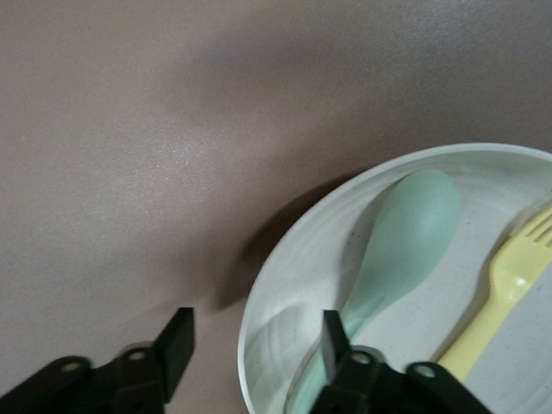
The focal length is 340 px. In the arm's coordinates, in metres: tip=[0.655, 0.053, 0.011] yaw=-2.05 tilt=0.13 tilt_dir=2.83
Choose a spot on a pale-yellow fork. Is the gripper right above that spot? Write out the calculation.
Pale-yellow fork: pixel (504, 289)
Spot straight below the gripper: (257, 337)
Gap right in the picture: about 0.125 m
Gap up in the picture: about 0.020 m
Picture right, in the arm's axes = (cos(yaw), sin(yaw)) = (cos(-2.05), sin(-2.05)) = (-0.461, -0.887)
Picture up, in the arm's axes = (-sin(yaw), cos(yaw)) = (0.887, -0.461)
Move = gap right * picture right + gap up * picture up = 0.125 * (-0.461, -0.887) + 0.020 * (0.887, -0.461) = (-0.040, -0.120) m
New position = tip + move = (0.655, 0.053) + (-0.040, -0.120) = (0.615, -0.067) m
Distance to move = sqrt((-0.040)^2 + (-0.120)^2) = 0.126 m
Lined up (within 0.02 m)? 0.126 >= 0.02, so no
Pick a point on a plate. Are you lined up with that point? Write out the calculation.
Plate: pixel (284, 275)
Spot straight below the gripper: (257, 337)
Gap right in the picture: about 0.013 m
Gap up in the picture: about 0.032 m
Picture right, in the arm's axes = (cos(yaw), sin(yaw)) = (cos(-2.05), sin(-2.05)) = (-0.461, -0.887)
Picture up, in the arm's axes = (-sin(yaw), cos(yaw)) = (0.887, -0.461)
Move = gap right * picture right + gap up * picture up = 0.013 * (-0.461, -0.887) + 0.032 * (0.887, -0.461) = (0.022, -0.026) m
New position = tip + move = (0.655, 0.053) + (0.022, -0.026) = (0.677, 0.027) m
Distance to move = sqrt(0.022^2 + (-0.026)^2) = 0.034 m
Lined up (within 0.02 m)? 0.034 >= 0.02, so no
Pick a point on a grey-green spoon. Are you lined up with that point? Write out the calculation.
Grey-green spoon: pixel (404, 242)
Spot straight below the gripper: (257, 337)
Gap right in the picture: about 0.068 m
Gap up in the picture: about 0.049 m
Picture right, in the arm's axes = (cos(yaw), sin(yaw)) = (cos(-2.05), sin(-2.05)) = (-0.461, -0.887)
Picture up, in the arm's axes = (-sin(yaw), cos(yaw)) = (0.887, -0.461)
Move = gap right * picture right + gap up * picture up = 0.068 * (-0.461, -0.887) + 0.049 * (0.887, -0.461) = (0.012, -0.083) m
New position = tip + move = (0.655, 0.053) + (0.012, -0.083) = (0.667, -0.030) m
Distance to move = sqrt(0.012^2 + (-0.083)^2) = 0.084 m
Lined up (within 0.02 m)? 0.084 >= 0.02, so no
